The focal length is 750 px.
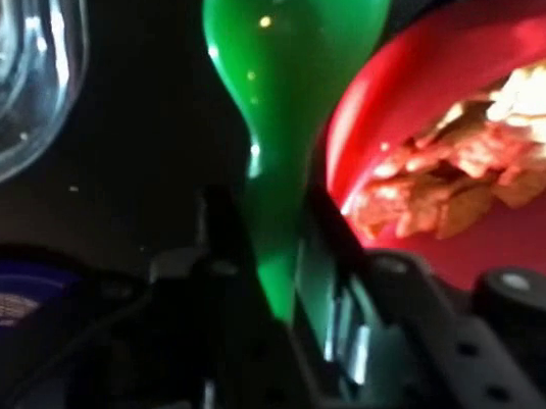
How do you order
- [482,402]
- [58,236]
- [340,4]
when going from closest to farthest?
[482,402] → [340,4] → [58,236]

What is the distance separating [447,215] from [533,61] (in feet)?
0.310

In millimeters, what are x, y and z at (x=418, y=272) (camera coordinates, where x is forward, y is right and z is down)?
(135, 24, 11)

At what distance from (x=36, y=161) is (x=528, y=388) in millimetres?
178

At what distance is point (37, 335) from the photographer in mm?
105

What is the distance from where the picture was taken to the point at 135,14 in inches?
8.11

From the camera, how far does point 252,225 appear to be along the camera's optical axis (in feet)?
0.514

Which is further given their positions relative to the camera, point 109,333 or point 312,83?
point 312,83

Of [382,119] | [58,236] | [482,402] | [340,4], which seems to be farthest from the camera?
[58,236]

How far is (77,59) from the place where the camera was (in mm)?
138

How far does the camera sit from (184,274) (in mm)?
132

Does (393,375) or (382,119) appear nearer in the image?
(393,375)

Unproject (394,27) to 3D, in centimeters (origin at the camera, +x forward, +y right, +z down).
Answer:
(22.8, 3.5, -5.3)

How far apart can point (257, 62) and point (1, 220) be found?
0.149 meters

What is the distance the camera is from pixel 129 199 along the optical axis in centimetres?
25.8

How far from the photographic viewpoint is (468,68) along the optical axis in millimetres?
197

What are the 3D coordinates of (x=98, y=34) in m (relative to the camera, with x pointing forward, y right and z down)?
(0.208, -0.050, -0.049)

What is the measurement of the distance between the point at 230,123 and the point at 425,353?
0.151 metres

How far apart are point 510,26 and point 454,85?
0.023 metres

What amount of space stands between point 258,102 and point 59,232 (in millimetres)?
143

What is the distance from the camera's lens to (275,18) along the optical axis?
0.134m

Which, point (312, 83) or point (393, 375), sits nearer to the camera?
point (393, 375)

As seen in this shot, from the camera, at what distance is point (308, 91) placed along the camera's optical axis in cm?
14.2
